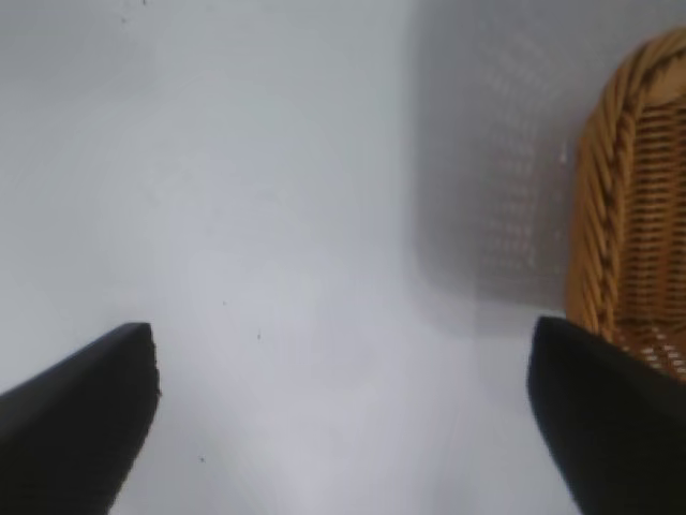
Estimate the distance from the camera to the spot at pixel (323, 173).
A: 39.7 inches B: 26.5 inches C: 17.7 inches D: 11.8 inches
D
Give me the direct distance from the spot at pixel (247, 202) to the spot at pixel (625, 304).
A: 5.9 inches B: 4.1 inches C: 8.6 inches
C
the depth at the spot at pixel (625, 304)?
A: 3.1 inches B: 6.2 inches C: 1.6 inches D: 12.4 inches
D
